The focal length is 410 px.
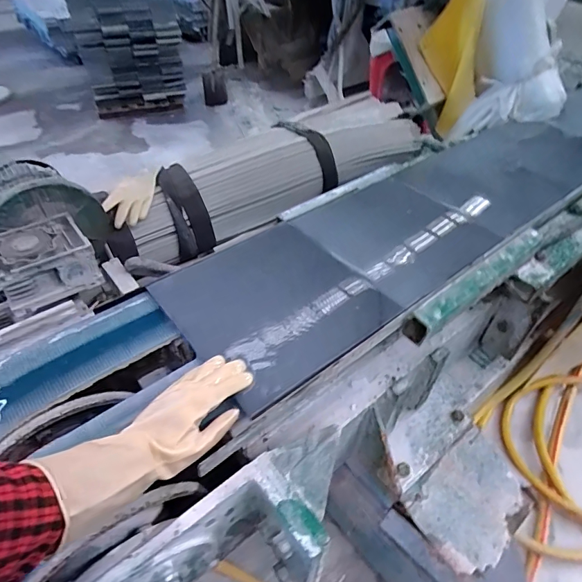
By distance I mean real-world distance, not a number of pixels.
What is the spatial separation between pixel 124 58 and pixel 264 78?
1.059 metres

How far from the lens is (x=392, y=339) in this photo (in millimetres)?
820

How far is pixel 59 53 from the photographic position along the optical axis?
196.5 centimetres

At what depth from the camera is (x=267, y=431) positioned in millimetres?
681

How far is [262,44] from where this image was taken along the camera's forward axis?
2428mm

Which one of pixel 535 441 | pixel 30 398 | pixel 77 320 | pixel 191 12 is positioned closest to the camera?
pixel 30 398

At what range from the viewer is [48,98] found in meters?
1.984

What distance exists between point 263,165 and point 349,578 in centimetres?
107.8

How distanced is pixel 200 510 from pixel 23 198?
0.554 meters

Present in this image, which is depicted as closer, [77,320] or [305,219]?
[77,320]

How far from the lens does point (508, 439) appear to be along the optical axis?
4.184 ft

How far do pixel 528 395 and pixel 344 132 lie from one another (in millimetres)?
1071

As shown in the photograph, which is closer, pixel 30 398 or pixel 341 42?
pixel 30 398

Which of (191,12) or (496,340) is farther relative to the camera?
(191,12)

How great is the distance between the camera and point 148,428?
47.9 centimetres

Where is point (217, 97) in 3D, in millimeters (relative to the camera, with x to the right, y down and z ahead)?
(-465, -1231, 2625)

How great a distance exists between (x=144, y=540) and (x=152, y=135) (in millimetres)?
2146

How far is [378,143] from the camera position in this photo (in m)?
1.105

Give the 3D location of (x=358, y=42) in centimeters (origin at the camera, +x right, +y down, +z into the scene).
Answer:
(40.0, -147.0, 244.4)

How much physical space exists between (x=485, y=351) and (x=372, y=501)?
0.451 m

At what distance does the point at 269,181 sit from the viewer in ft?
3.493

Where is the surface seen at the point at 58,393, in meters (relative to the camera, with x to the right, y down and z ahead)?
(-0.321, 0.141, 0.570)

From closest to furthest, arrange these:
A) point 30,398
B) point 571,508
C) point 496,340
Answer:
point 30,398
point 496,340
point 571,508
